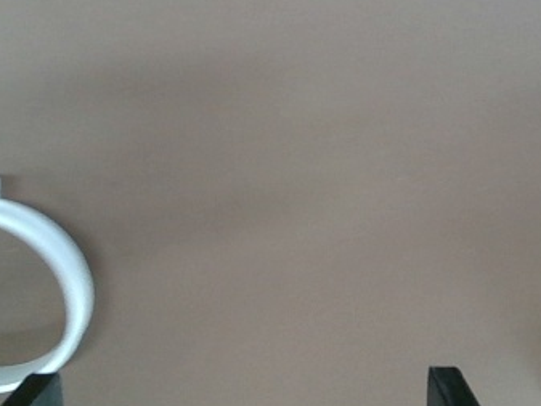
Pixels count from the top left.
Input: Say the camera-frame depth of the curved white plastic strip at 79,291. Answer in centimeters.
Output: 49.1 centimeters.
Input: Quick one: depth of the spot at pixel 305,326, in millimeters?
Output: 519 millimeters.
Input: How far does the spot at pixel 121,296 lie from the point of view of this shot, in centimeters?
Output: 50.9 centimeters.
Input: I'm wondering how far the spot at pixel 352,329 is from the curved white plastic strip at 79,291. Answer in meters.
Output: 0.220 meters.
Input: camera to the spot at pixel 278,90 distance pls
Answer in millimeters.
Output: 447 millimeters.
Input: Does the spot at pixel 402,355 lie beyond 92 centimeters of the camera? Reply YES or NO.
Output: NO.
